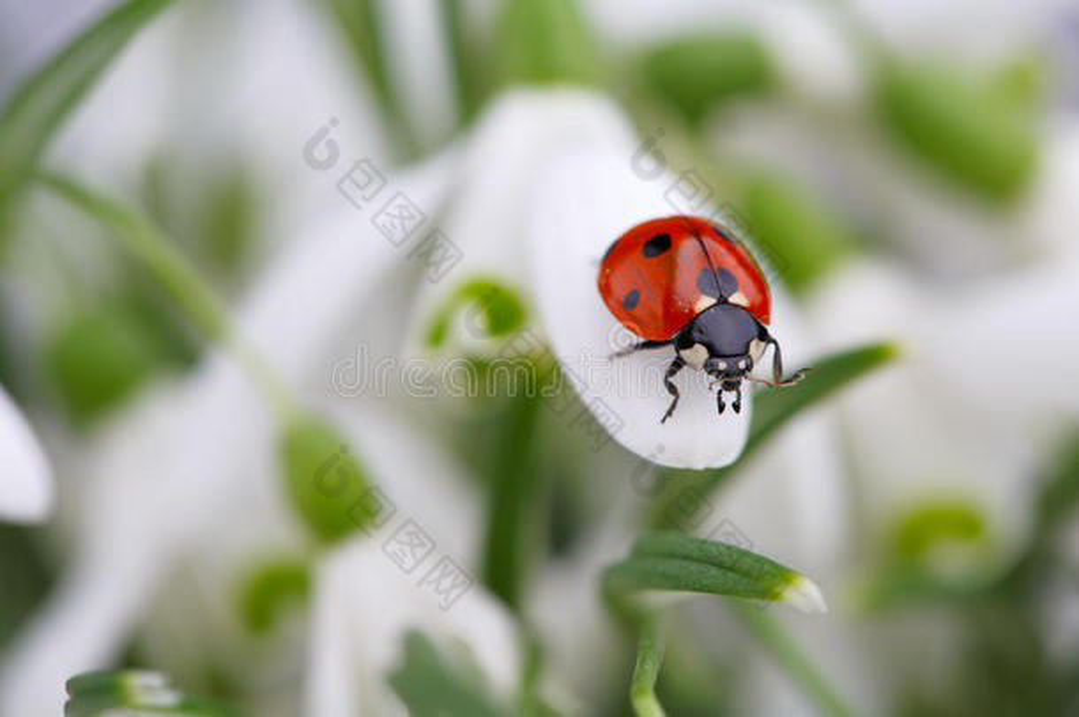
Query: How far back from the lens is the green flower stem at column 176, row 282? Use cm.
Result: 7.9 cm
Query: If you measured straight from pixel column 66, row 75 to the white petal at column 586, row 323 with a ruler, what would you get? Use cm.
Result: 2.0 cm
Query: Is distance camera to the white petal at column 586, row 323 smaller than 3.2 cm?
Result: no
